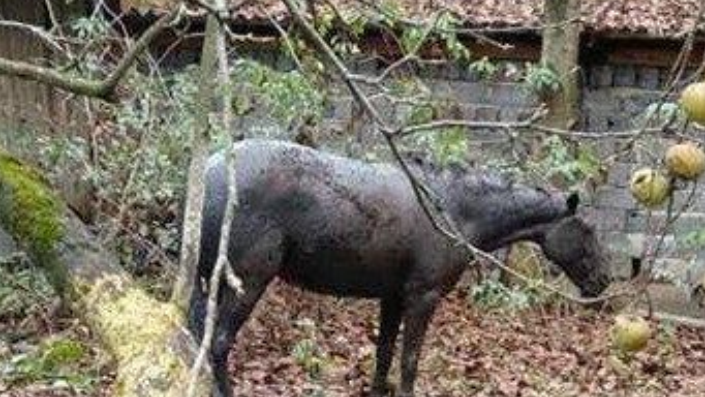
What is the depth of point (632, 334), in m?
2.746
